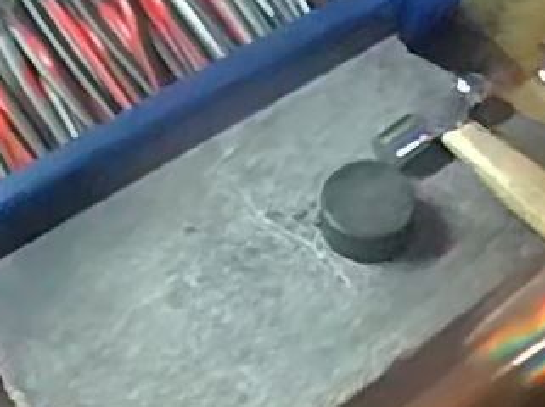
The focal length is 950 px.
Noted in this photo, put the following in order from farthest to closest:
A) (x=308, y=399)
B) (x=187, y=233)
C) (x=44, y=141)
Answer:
(x=44, y=141), (x=187, y=233), (x=308, y=399)

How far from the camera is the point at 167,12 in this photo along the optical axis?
0.474m

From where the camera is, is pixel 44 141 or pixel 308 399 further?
pixel 44 141

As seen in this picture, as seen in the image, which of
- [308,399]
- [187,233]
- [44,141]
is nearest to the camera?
[308,399]

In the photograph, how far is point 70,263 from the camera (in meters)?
0.397

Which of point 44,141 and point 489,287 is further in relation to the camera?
point 44,141

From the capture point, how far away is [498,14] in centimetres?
55.0

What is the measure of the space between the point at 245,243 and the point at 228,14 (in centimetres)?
14.0

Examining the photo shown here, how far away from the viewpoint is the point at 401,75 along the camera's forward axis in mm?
445

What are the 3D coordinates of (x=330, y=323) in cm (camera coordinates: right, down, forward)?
(2.3, 4.7, 37.5)

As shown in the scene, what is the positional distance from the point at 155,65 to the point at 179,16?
1.25 inches

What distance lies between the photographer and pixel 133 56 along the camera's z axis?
463 millimetres

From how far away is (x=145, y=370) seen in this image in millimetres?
371

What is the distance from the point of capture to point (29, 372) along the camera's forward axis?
1.222 ft

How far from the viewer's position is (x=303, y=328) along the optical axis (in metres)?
0.375

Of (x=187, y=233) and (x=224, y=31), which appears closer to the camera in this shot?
(x=187, y=233)

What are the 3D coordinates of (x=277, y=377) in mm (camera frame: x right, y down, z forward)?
(2, 65, 364)

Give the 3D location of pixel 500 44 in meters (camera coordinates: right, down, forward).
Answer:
(0.130, -0.091, 0.530)

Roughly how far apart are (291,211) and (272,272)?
3.0 cm

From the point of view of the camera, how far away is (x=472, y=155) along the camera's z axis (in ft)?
1.323

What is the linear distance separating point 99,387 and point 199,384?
0.037 meters

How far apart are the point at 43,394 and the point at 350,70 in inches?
7.78
